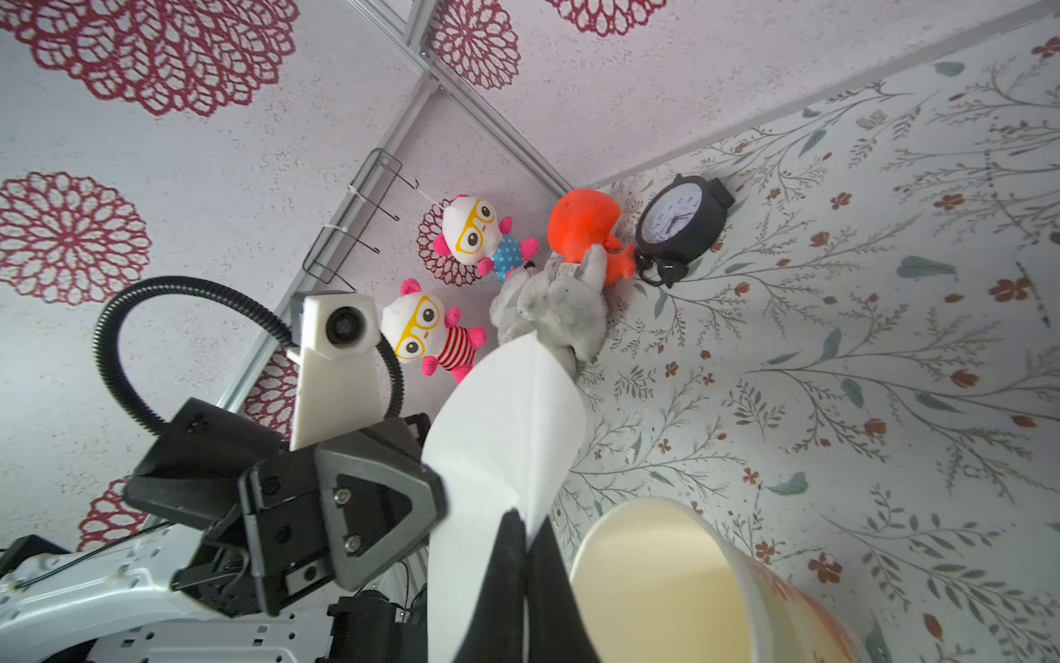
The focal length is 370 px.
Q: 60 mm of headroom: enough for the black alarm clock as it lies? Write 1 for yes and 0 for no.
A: 1
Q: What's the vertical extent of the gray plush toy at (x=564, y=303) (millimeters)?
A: The gray plush toy at (x=564, y=303) rises 129 mm from the table.
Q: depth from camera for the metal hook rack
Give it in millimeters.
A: The camera's distance to the metal hook rack comes out to 676 mm.
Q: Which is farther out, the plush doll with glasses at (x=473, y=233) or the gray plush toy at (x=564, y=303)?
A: Between the gray plush toy at (x=564, y=303) and the plush doll with glasses at (x=473, y=233), the one that lies farther from the camera is the plush doll with glasses.
